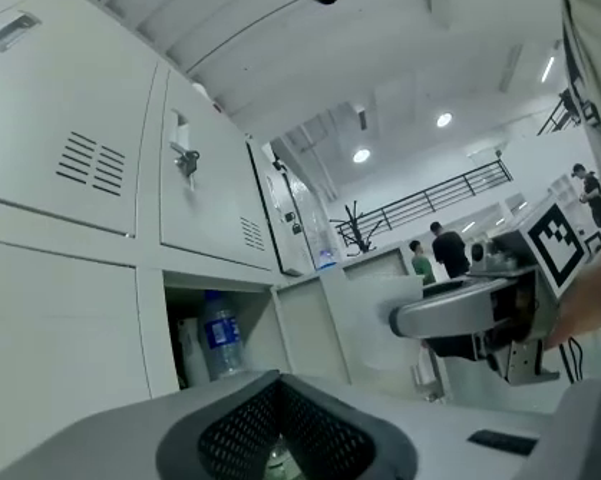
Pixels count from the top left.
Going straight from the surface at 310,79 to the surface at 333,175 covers 4.6 m.
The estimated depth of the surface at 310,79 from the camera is 1.4 m.
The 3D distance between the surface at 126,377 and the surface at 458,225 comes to 6.9 m.
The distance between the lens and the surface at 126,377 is 0.1 m.
